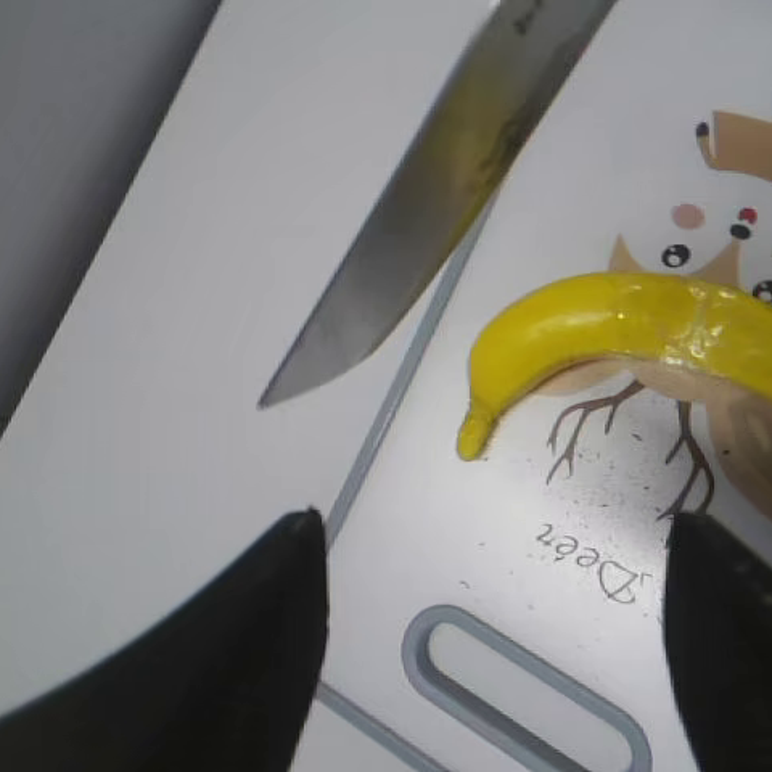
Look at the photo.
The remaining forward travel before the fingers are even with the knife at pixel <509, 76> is 275 mm.
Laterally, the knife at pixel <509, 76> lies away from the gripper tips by 10 mm right.
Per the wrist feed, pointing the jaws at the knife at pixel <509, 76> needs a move up.
